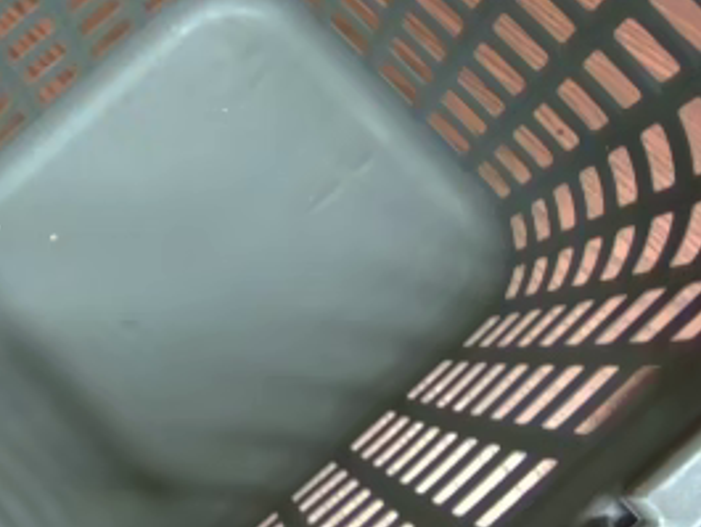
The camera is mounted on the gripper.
Of the pair pixel 123,35 and pixel 622,329, the one farther out is pixel 123,35.
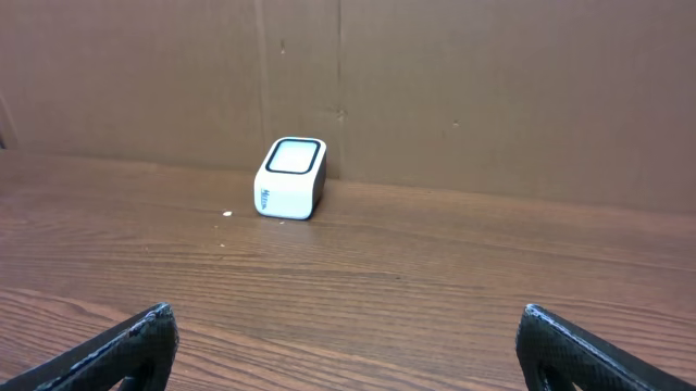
Of the pair pixel 220,228 and pixel 437,289, the one farther out is pixel 220,228.
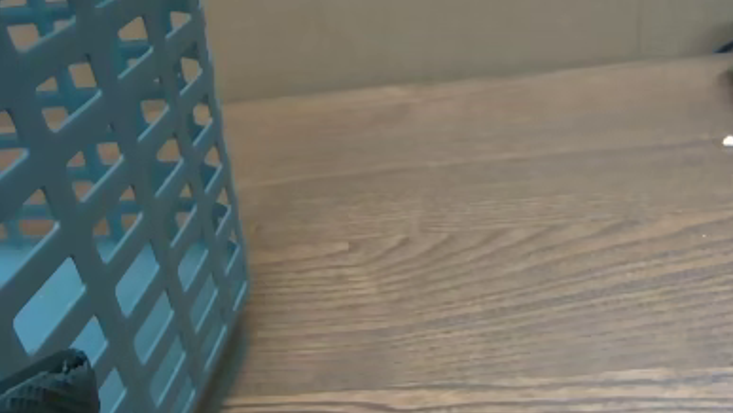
Of the pair pixel 730,203 and pixel 427,74, the one farther out is pixel 427,74.
